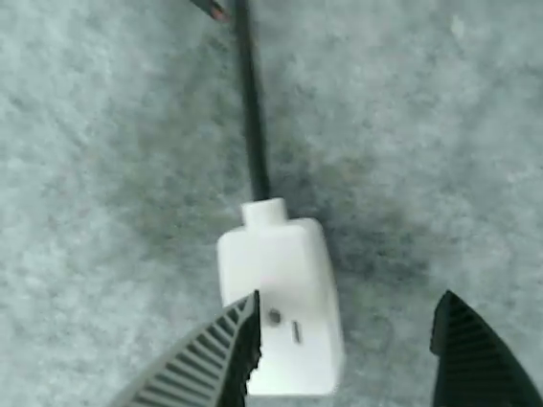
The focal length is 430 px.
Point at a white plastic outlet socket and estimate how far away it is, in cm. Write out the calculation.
Position in the image: (275, 256)
Endpoints: (263, 201), (295, 395)
Apparent size = √((295 - 263)² + (395 - 201)²) = 197 px
Real size ≈ 6.5 cm
Distance = focal length × real size / apparent size = 430 × 6.5 / 197 = 14.2 cm
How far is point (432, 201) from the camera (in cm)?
14.2
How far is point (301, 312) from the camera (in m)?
0.139
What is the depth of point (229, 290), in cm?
14.4
